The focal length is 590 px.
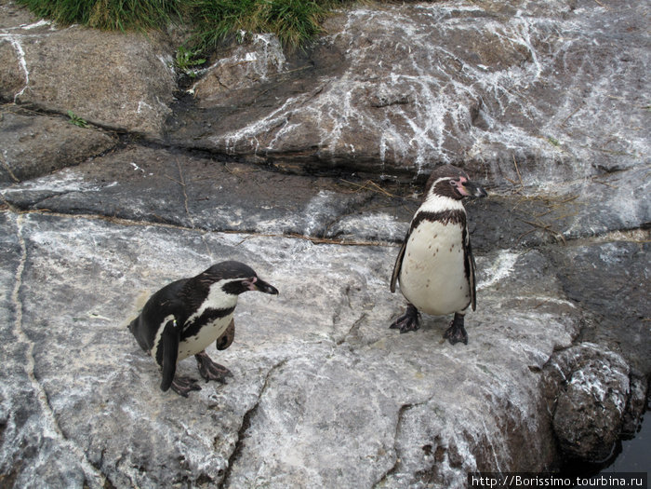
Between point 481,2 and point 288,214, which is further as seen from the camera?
point 481,2

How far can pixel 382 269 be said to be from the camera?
414 centimetres

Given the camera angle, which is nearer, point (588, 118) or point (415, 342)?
point (415, 342)

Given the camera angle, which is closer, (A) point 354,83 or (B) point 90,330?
(B) point 90,330

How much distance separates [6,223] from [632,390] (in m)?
4.07

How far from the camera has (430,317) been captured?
3.86 meters

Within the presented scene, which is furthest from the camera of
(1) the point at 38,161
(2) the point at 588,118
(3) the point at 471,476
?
(2) the point at 588,118

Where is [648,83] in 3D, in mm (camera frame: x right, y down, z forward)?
(3092, -1539, 5633)

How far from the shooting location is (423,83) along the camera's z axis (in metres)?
5.44

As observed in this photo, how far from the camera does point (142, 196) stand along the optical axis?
4434mm

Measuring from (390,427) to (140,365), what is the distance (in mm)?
1226

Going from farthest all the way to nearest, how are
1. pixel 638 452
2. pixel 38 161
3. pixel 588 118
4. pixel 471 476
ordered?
pixel 588 118
pixel 38 161
pixel 638 452
pixel 471 476

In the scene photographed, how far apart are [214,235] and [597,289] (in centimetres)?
271

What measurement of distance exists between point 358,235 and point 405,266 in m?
1.10

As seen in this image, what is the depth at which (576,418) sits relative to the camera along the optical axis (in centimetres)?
330

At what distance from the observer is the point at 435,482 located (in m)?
2.68

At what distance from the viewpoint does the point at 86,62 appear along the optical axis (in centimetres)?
534

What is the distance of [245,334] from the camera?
3.33m

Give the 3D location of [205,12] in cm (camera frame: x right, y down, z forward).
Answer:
(-122, -234, 595)

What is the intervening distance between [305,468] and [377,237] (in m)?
2.21

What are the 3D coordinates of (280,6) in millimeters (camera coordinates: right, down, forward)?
(-450, -2367, 5875)

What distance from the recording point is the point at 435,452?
2.75 m

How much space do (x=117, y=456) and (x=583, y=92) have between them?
16.9 feet
